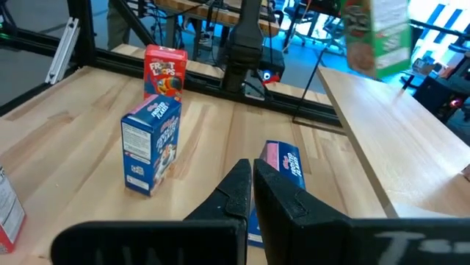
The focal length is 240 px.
Prompt: In the image, should the blue cereal box near (150, 122) move up or down to reach the red cereal box near (165, 59)?
Response: up

Prompt: Taking the green cereal box near (377, 32) as the starting point, is the blue cereal box near (150, 122) up or down in the frame?
Response: down

Prompt: If someone dragged the green cereal box near (377, 32) to the red cereal box near (165, 59), would that drag bring the object closer to the camera or farther from it?
Response: farther

